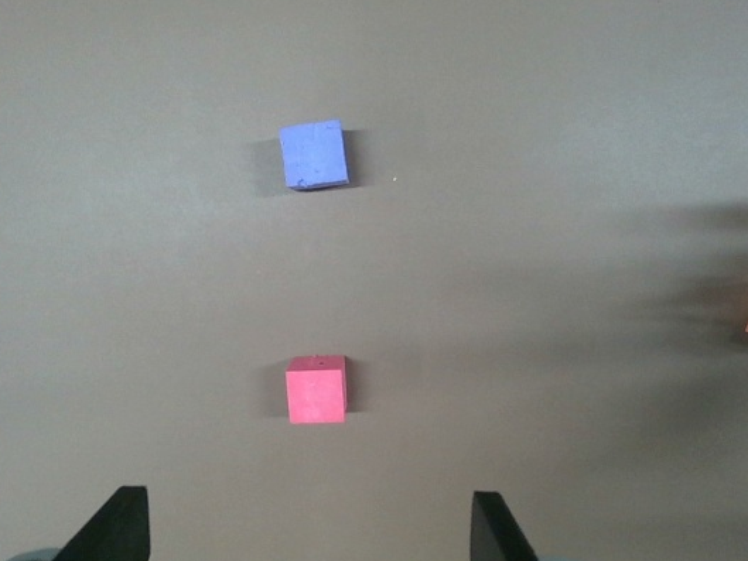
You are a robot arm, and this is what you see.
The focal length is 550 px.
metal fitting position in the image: not in this picture
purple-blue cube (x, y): <313, 156>
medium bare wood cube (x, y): can't see any medium bare wood cube
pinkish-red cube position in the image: <314, 390>
